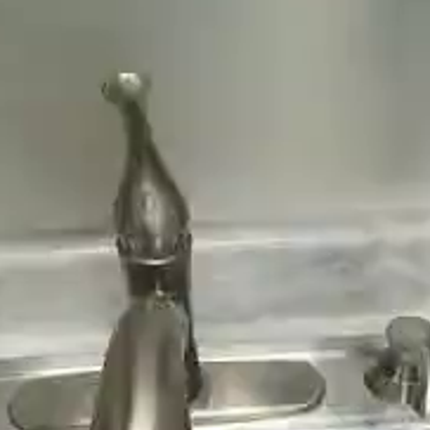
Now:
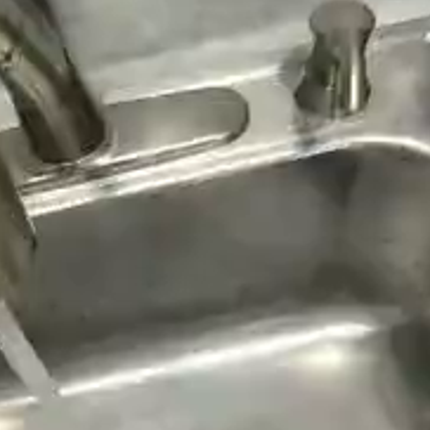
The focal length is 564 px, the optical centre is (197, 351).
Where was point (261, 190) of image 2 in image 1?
out of view
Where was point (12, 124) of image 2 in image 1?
hidden
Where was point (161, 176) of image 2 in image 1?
out of view
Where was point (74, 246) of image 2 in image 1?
out of view
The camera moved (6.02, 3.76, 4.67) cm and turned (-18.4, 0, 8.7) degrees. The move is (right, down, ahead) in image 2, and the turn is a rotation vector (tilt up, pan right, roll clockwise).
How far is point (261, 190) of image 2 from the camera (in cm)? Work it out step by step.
In image 1: out of view, so can't triangulate
Depth by eye ≈ 40.8 cm
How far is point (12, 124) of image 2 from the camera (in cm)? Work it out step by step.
In image 1: hidden, so can't triangulate
Depth by eye ≈ 40.9 cm
